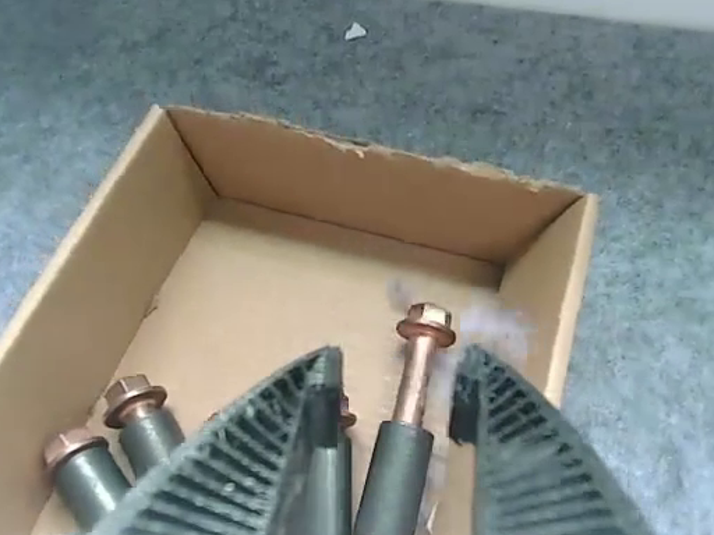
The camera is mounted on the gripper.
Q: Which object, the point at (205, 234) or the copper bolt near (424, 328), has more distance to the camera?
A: The point at (205, 234).
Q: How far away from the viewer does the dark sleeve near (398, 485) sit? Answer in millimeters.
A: Roughly 185 millimeters.
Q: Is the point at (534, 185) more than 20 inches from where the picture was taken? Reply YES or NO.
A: NO.
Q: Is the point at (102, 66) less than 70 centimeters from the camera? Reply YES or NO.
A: YES.
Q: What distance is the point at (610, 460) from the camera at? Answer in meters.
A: Roughly 0.196 meters.
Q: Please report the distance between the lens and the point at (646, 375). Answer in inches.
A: Roughly 8.1 inches.
